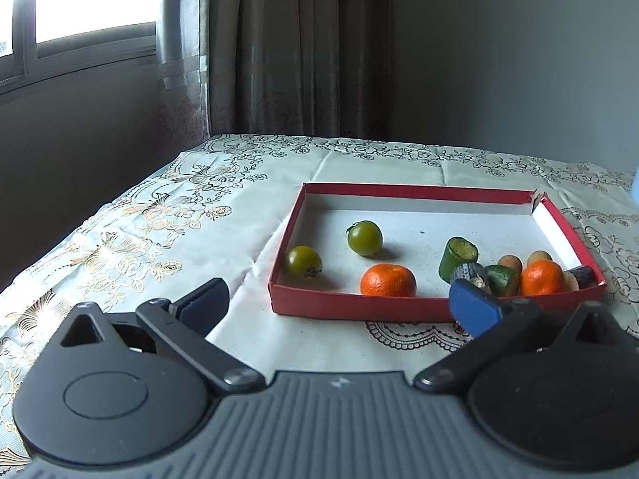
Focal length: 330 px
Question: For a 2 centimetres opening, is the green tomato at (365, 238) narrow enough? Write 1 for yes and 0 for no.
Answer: 0

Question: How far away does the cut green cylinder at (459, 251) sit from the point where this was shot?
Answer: about 29.0 centimetres

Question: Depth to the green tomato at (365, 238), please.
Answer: about 31.8 centimetres

